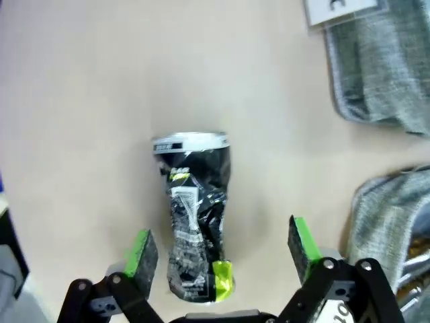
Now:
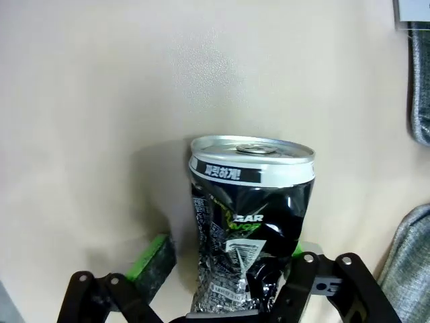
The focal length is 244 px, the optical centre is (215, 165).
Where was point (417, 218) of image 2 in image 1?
[370, 188]
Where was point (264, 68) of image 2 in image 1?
[198, 87]
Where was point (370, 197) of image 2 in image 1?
[309, 171]
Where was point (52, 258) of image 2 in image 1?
[70, 236]
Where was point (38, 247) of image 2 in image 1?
[60, 229]
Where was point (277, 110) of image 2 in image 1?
[211, 114]
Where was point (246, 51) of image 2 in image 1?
[184, 78]
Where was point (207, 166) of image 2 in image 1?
[157, 147]
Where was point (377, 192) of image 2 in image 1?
[316, 166]
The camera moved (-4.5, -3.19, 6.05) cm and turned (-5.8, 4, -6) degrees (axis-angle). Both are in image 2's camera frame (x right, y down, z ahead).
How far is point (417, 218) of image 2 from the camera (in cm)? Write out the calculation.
Match in image 1: (370, 188)
Lens distortion: too large to triangulate
Depth by eye ~ 16.4 cm
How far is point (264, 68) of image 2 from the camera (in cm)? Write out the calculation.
Match in image 1: (198, 87)
Lens distortion: too large to triangulate
Depth by eye ~ 12.1 cm
